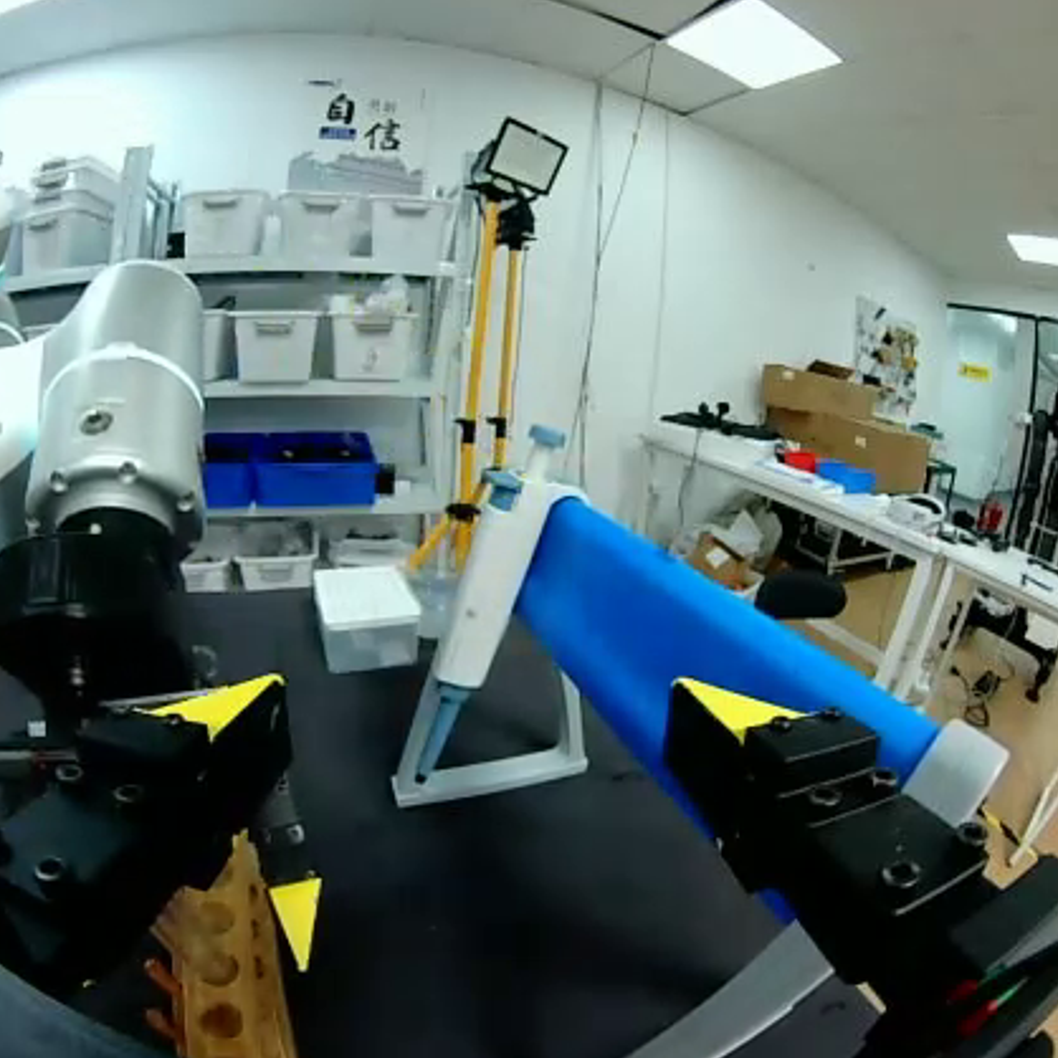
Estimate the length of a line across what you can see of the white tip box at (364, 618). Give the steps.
Real size ≈ 10.3 cm
Opposite edges: (319, 623), (417, 614)
Size in the image = √((417 − 319)² + (623 − 614)²) = 98 px
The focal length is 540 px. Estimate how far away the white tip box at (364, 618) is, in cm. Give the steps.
Distance = focal length × real size ÷ size in the image = 540 × 10.3 ÷ 98 = 56.8 cm
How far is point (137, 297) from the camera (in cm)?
25.1
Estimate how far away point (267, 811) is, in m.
0.16
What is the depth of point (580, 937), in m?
0.25
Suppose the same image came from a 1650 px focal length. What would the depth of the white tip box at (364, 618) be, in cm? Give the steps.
Distance = focal length × real size ÷ size in the image = 1650 × 10.3 ÷ 98 = 173.4 cm
